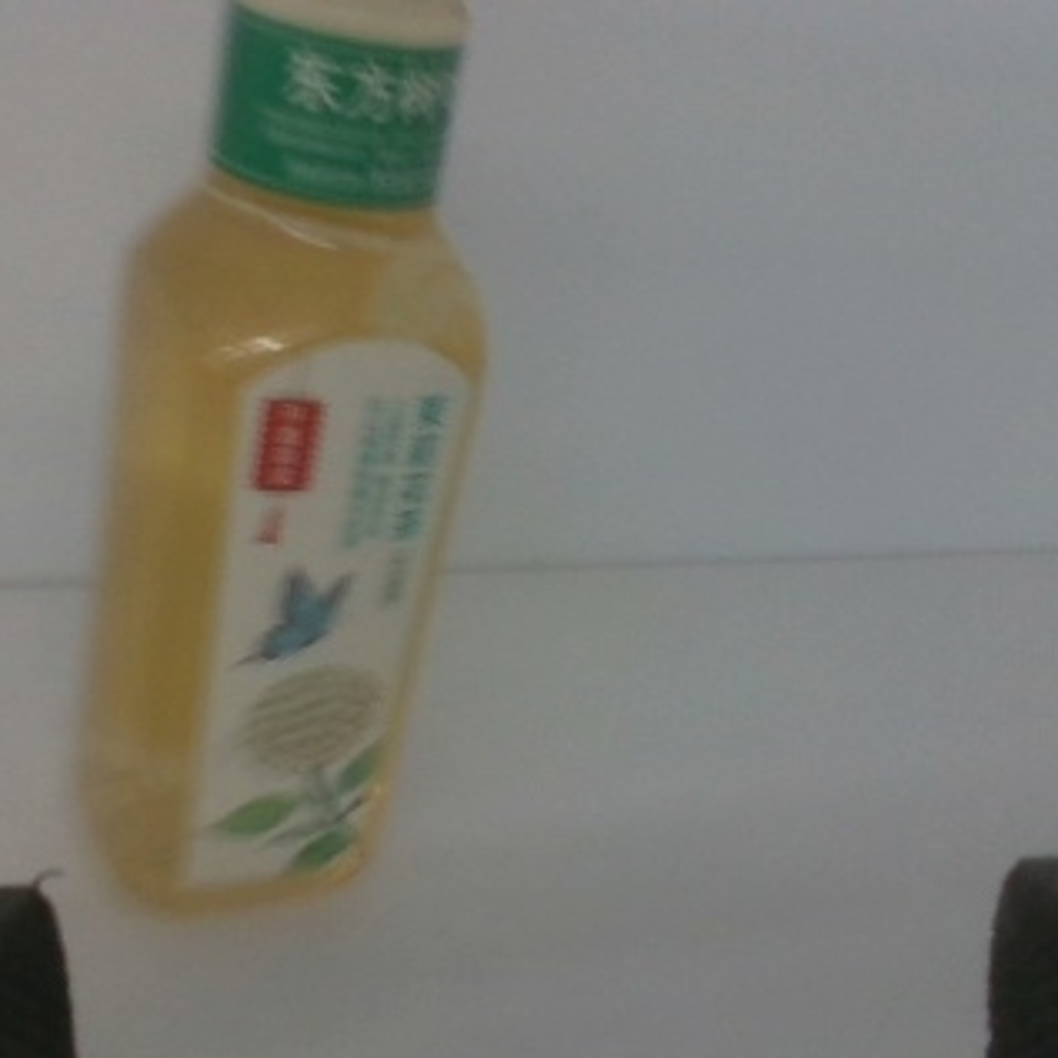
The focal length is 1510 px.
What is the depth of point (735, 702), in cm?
44.7
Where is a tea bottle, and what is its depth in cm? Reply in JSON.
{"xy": [288, 498], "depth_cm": 26.2}
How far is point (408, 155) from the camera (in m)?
0.250
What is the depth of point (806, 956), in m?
0.354
